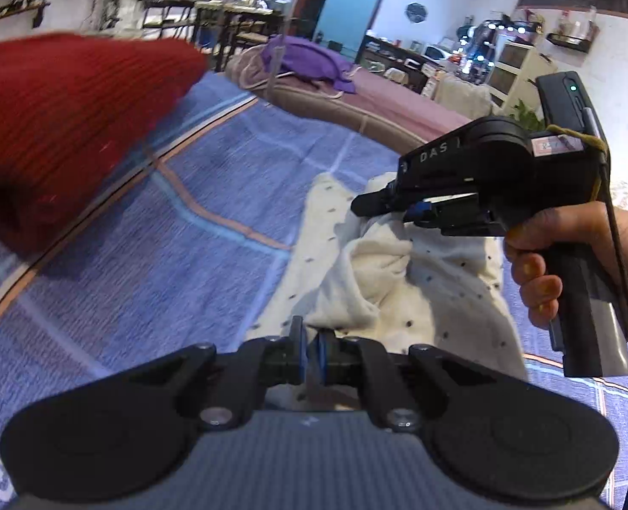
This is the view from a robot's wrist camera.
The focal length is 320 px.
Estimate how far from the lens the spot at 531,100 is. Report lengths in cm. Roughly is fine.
approx. 177 cm
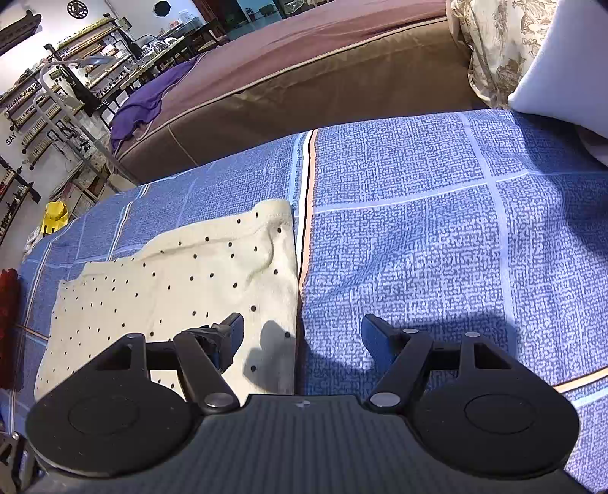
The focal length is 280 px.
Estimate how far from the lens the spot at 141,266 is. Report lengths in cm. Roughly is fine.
approx. 30 cm
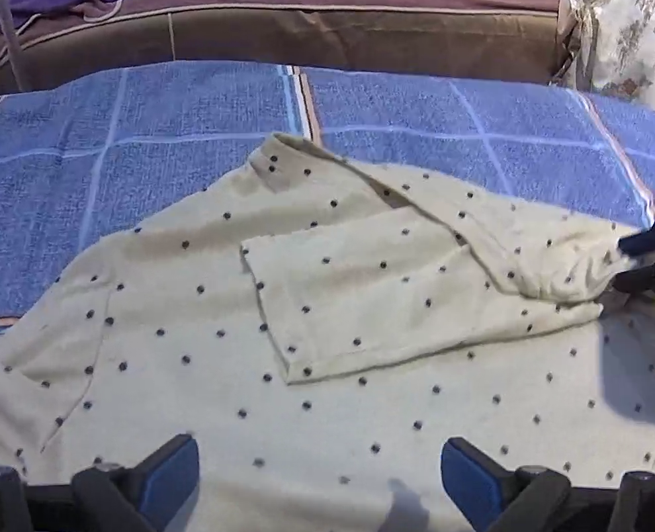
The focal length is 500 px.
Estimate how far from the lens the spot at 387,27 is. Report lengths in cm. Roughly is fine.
approx. 80 cm
